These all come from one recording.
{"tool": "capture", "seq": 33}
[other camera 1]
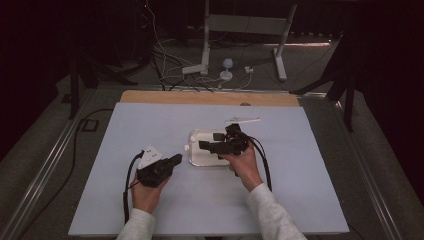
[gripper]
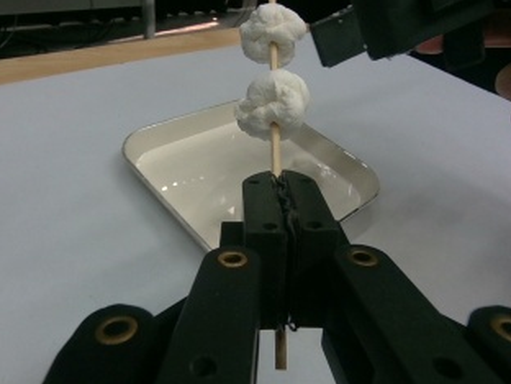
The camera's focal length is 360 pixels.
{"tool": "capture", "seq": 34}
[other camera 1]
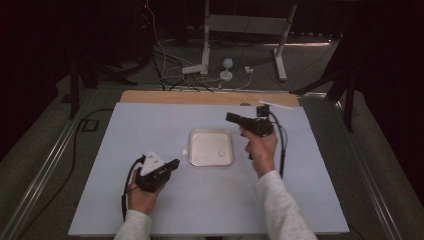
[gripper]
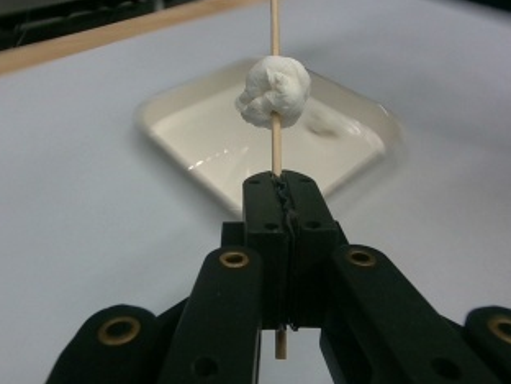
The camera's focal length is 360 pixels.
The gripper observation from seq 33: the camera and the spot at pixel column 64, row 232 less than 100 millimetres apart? no
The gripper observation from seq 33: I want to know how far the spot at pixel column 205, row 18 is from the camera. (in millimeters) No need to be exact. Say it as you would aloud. two thousand one hundred ninety-four millimetres
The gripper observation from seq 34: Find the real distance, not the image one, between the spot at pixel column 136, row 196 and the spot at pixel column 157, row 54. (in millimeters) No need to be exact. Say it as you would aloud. one hundred ninety-two millimetres
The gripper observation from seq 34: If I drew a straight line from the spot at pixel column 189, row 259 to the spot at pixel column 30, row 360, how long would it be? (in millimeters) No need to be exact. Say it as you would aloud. eighty-three millimetres
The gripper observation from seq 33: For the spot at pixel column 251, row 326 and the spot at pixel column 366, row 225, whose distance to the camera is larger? the spot at pixel column 366, row 225
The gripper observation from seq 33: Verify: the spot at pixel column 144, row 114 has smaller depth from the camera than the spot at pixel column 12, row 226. no
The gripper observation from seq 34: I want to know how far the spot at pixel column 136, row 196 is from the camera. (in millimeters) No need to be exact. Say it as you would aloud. two hundred nineteen millimetres
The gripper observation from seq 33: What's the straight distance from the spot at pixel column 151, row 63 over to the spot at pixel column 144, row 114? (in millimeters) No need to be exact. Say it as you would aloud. one hundred five millimetres
